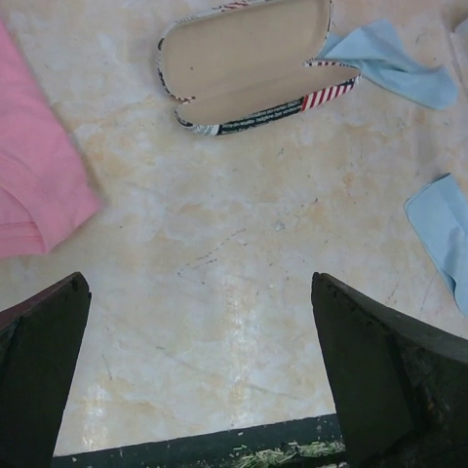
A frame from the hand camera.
Operator: I need to line up with the light-blue cloth at (373, 48). How far sideways (cm)? Round it.
Robot: Approximately 16 cm right.
Operator: What's the forward offset of the light-blue cloth at (373, 48) from the fingertips along the tool axis (cm)? Round it.
Robot: The light-blue cloth at (373, 48): 27 cm.
